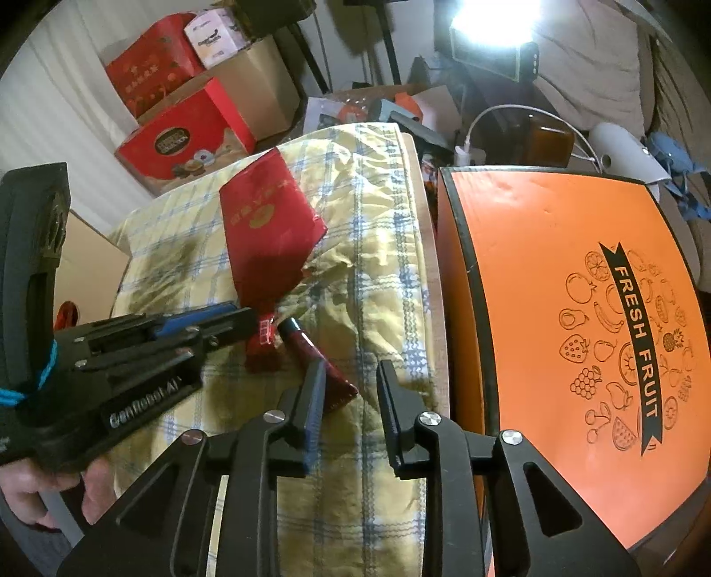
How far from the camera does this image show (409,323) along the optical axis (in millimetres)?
148

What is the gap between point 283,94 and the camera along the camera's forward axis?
1.917 feet

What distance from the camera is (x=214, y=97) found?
431mm

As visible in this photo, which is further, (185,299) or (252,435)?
(185,299)

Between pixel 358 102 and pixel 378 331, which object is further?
pixel 358 102

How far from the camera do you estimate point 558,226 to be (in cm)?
13.5

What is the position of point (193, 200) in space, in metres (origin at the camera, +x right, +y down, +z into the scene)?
(-0.178, -0.108, 0.267)

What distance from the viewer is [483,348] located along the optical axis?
12.0 cm

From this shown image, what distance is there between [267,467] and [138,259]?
317 millimetres

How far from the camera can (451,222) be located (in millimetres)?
160

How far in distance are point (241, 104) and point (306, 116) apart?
0.19 m

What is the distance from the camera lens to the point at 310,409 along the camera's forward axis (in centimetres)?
8.5

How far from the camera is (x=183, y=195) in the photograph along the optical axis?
0.925 ft

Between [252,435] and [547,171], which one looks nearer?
[252,435]

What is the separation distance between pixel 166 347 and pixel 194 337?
16mm

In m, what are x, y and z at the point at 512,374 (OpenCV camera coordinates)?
(0.079, 0.039, 0.110)

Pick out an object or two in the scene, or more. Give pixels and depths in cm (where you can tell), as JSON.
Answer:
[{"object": "bright lamp", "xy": [493, 26]}, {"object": "envelope", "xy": [266, 231], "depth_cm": 18.6}, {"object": "dark red tube", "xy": [310, 350], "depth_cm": 14.9}, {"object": "cloth", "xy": [381, 275], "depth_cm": 16.4}, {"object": "small red packet", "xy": [262, 346], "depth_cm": 15.7}]

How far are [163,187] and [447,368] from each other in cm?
83.2
